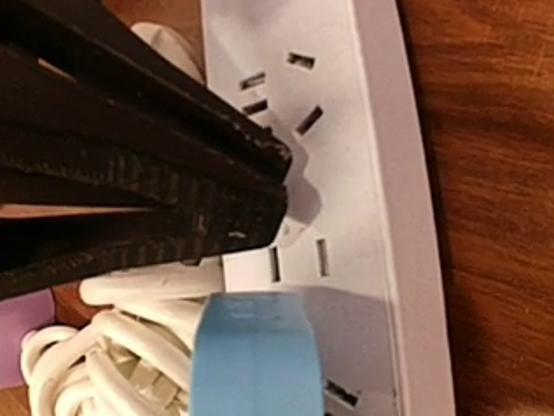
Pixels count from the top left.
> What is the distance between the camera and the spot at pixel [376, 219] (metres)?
0.116 m
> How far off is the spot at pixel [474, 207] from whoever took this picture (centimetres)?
13.2 cm
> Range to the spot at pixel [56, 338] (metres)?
0.229 m
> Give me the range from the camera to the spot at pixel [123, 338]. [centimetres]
15.4 cm
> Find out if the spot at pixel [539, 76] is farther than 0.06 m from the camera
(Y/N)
Y
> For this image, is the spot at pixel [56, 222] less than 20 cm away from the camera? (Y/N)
Y
